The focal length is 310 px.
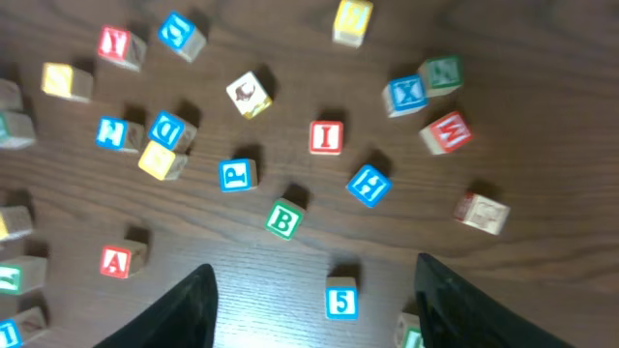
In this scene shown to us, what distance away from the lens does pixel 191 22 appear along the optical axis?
310 mm

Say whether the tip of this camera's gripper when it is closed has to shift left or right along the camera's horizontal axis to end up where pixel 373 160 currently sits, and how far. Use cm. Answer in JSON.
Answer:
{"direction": "right", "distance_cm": 7.0}

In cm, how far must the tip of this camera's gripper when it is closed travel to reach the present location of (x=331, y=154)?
21.8

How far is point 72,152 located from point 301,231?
27.3cm

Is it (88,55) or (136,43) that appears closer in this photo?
(136,43)

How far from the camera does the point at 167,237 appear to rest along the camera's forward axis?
1.118ft

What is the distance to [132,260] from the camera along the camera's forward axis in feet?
1.038

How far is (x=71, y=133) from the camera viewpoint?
350 millimetres

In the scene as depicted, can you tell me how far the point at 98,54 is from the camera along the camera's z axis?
0.348 m

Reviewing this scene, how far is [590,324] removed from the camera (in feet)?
1.002

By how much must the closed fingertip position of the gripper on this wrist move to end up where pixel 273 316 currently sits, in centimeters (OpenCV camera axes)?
(-3.5, 11.8, 23.6)

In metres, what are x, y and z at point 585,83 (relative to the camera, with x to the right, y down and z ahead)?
(0.276, -0.088, 0.307)

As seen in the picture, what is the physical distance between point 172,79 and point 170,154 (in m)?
0.090

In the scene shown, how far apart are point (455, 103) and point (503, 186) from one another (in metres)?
0.096

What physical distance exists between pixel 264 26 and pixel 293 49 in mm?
41

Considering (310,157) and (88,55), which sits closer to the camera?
(310,157)

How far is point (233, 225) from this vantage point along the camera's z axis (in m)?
0.335

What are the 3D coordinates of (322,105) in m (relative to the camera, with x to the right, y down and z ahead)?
(0.017, -0.070, 0.328)

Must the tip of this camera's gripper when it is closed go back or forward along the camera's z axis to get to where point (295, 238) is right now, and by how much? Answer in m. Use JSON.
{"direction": "forward", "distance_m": 0.234}

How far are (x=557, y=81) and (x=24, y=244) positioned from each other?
0.598 meters

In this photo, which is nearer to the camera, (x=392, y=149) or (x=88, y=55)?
(x=392, y=149)

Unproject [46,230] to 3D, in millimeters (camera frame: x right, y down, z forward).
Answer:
(-294, 66, 352)

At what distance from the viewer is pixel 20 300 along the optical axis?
1.164 ft

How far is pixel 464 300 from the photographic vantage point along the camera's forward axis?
0.229 feet

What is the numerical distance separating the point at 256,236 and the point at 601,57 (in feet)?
1.271
